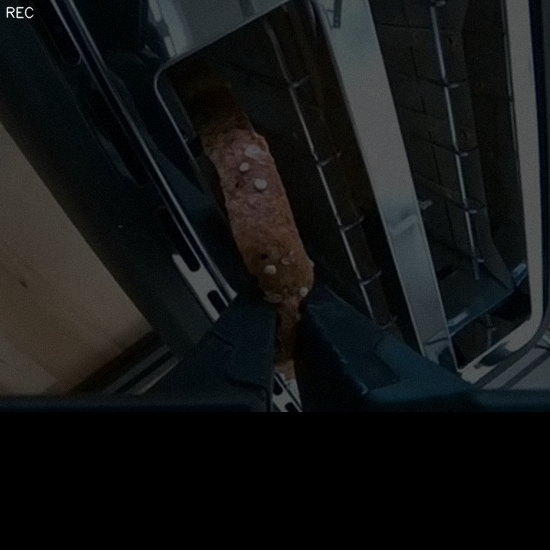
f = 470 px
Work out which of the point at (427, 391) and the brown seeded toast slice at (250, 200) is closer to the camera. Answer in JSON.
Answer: {"result": "point at (427, 391)"}
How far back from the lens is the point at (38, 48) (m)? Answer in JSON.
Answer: {"result_m": 0.09}
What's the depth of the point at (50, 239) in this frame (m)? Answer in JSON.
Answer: {"result_m": 0.27}
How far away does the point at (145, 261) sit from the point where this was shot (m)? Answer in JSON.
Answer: {"result_m": 0.11}
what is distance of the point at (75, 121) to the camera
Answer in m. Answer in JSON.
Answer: {"result_m": 0.09}
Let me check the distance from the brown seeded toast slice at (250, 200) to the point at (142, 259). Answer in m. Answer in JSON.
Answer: {"result_m": 0.04}
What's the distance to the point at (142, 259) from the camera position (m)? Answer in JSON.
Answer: {"result_m": 0.11}
